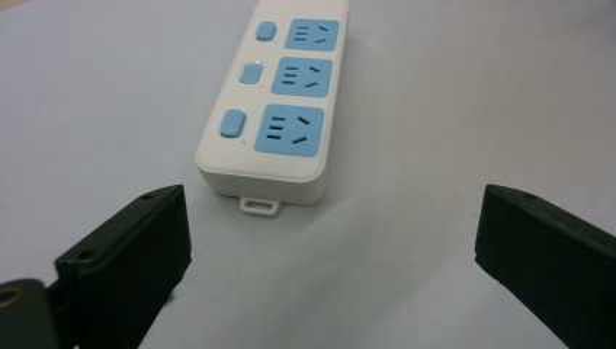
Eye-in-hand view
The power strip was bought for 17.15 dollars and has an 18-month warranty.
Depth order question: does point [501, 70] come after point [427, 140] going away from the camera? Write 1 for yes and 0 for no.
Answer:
1
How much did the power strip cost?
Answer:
17.15 dollars
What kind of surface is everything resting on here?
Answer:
a plain, pale grey flat surface
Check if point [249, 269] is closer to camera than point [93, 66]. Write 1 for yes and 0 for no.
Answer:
1
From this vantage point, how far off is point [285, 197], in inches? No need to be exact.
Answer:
7
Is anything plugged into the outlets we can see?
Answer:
No, the visible outlets are all empty.
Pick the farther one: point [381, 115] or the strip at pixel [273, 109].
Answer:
point [381, 115]
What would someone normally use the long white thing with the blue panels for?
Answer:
powering several electrical devices
